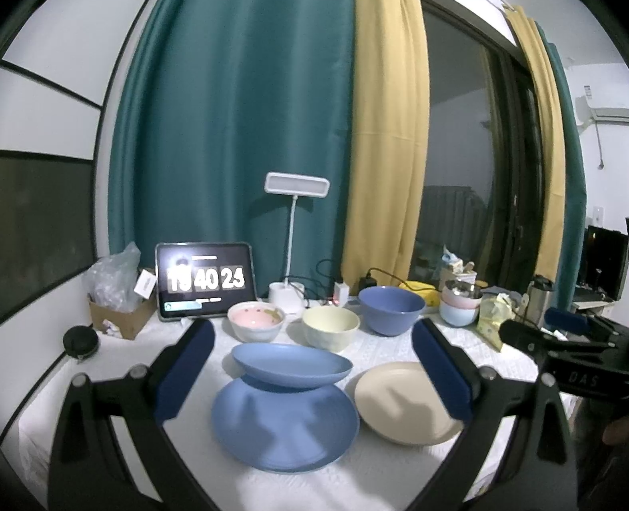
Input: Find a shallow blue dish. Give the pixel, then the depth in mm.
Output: (290, 364), 399mm
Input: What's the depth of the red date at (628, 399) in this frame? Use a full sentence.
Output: I can't spot any red date.
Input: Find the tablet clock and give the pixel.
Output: (204, 280)
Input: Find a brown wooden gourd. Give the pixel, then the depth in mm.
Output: No brown wooden gourd in view, so I can't say.
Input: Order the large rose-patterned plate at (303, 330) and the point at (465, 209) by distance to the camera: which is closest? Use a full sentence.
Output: No large rose-patterned plate in view, so I can't say.
